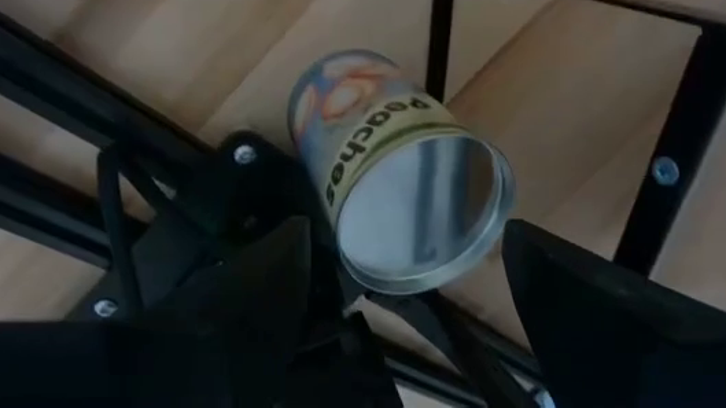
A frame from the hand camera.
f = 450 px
<question>Work out how far the gripper fingertips are from the can. In centimeters, please. A rough figure will do.</question>
<answer>About 5 cm.</answer>
